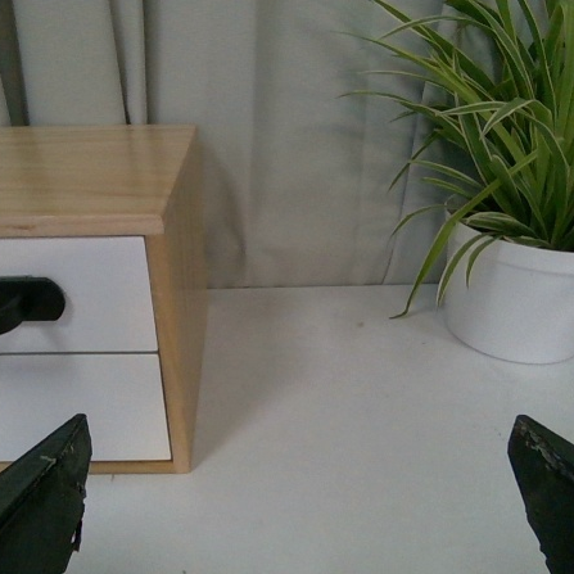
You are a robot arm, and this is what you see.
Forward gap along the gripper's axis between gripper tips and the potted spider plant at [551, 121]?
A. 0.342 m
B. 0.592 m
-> A.
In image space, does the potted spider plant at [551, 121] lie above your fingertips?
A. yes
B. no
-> A.
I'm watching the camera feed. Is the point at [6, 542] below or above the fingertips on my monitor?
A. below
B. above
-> A.
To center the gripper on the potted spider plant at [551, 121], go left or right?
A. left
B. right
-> B.
